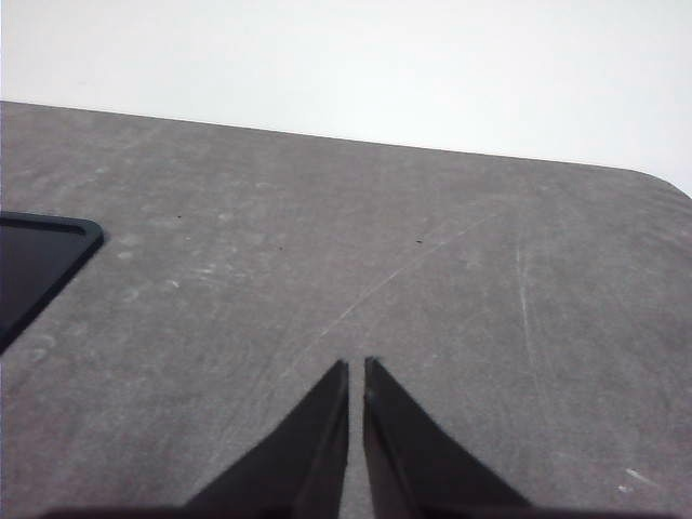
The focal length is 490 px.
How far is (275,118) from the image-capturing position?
0.692 meters

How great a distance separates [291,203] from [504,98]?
35.5 centimetres

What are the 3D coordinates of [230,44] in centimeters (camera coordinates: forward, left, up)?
(64.2, 16.2, 27.9)

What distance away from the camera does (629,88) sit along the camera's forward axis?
0.659 meters

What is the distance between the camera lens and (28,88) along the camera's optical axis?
67.7cm

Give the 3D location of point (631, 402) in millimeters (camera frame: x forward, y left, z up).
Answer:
(311, -175, -91)

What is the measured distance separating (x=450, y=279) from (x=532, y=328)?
3.08 inches

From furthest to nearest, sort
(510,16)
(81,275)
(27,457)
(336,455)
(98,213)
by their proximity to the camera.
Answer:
1. (510,16)
2. (98,213)
3. (81,275)
4. (27,457)
5. (336,455)

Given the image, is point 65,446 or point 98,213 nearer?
point 65,446

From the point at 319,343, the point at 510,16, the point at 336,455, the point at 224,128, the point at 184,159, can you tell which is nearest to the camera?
the point at 336,455

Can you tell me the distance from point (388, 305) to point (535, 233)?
22.3cm

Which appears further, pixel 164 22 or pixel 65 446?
pixel 164 22

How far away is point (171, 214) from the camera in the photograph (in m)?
0.457

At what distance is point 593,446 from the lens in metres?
0.278

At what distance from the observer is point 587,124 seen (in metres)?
0.687

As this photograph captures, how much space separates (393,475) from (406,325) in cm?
27.6

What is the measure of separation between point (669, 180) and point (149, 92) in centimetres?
75.8

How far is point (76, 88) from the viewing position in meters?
0.675

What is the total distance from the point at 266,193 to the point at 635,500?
0.409 metres

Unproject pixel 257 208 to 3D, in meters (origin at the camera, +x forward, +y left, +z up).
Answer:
(0.488, 0.097, 0.050)

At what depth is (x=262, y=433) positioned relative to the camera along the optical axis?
262mm

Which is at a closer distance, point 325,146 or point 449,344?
point 449,344

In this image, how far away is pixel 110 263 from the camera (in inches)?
14.96
